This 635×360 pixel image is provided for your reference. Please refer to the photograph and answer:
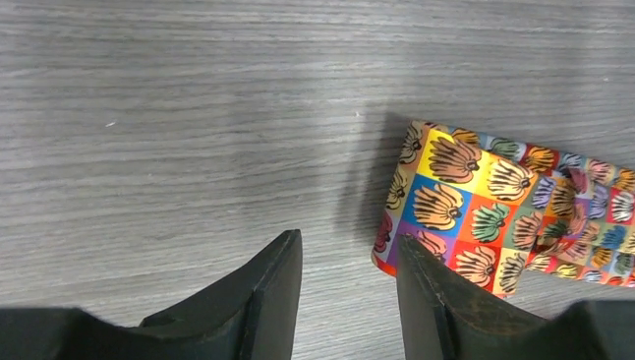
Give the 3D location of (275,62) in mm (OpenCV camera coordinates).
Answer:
(-16, -45, 165)

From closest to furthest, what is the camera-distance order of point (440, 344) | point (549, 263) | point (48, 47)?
point (440, 344) < point (48, 47) < point (549, 263)

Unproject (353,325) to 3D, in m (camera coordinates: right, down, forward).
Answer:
(0.018, 0.071, 0.206)

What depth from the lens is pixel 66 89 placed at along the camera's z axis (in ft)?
0.489

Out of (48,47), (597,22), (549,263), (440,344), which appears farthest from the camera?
(549,263)

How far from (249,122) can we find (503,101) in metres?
0.120

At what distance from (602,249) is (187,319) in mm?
244

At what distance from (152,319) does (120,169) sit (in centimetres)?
9.7

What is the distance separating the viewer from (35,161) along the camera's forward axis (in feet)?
0.499

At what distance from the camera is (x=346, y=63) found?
0.565 feet

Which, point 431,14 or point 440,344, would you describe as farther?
point 431,14

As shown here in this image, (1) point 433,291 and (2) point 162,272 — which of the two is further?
(2) point 162,272

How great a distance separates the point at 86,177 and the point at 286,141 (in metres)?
0.073

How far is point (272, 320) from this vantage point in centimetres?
9.6

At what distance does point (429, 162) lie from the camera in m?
0.156

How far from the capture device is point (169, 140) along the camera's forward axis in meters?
0.162

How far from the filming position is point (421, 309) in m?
0.089

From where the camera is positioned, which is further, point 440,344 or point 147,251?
point 147,251

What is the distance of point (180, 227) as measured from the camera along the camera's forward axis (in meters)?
0.171

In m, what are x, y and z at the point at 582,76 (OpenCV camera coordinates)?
(0.136, -0.053, 0.206)

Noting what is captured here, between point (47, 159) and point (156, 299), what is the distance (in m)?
0.066

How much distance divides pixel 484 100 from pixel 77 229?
0.582ft

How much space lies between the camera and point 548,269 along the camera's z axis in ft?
0.733
